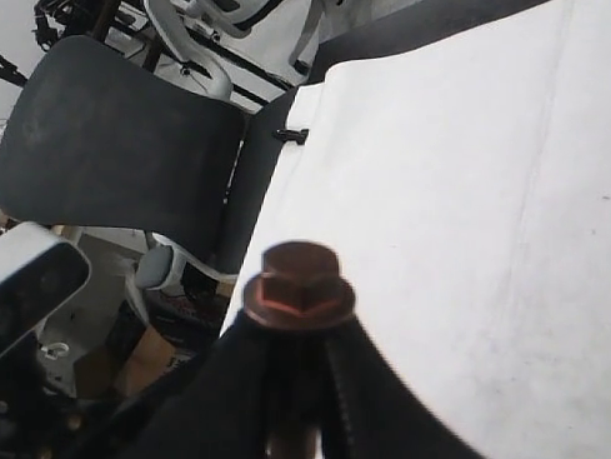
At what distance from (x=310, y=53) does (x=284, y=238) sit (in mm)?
1860

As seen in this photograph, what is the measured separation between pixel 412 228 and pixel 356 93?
0.21 metres

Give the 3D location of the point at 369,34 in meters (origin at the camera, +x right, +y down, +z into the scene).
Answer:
(0.076, -0.233, 0.722)

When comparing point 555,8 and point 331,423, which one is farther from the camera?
point 555,8

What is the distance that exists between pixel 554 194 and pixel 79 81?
4.512 feet

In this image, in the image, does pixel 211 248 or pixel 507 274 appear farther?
pixel 211 248

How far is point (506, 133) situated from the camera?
0.49 meters

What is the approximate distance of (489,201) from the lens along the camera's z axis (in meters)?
0.48

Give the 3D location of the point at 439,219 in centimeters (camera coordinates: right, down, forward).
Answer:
(11.3, -0.9, 52.3)

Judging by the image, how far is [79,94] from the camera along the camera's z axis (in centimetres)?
153.5

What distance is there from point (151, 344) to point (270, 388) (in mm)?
1951

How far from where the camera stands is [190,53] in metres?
1.59

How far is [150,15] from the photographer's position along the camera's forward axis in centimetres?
144.8

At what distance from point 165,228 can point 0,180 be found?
1.286 ft

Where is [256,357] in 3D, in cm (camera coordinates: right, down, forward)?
(-0.8, 2.0, 9.7)

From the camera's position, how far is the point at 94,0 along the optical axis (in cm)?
195.9

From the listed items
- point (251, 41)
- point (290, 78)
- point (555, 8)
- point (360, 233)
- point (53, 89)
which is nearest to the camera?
point (555, 8)

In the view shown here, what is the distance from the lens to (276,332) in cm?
10.2

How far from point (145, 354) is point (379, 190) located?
1552 mm

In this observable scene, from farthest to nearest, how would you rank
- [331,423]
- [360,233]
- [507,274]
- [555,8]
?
[360,233], [555,8], [507,274], [331,423]

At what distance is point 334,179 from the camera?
674 mm

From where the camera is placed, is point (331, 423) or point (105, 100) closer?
point (331, 423)

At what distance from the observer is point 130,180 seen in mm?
1533
